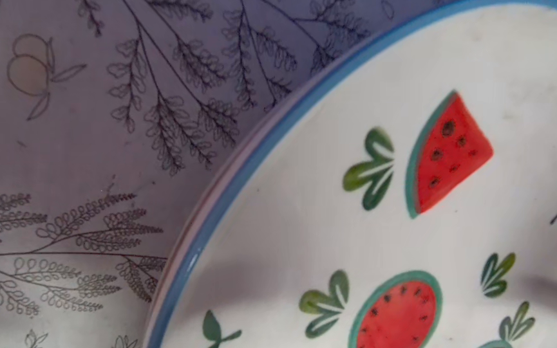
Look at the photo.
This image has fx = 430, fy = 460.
Check whether the distance from the camera to point (490, 87) exceeds 6 cm.
A) Yes
B) No

A) Yes

Along the viewing direction, how far away is point (547, 183)?
A) 31.1 cm
B) 104.8 cm
C) 16.9 cm
D) 57.1 cm

C) 16.9 cm

i need the depth for point (415, 280)
A) 30.9 cm
B) 14.9 cm
C) 63.8 cm

B) 14.9 cm

Point (94, 253) is less than 6 cm from camera, true?
A) Yes
B) No

B) No

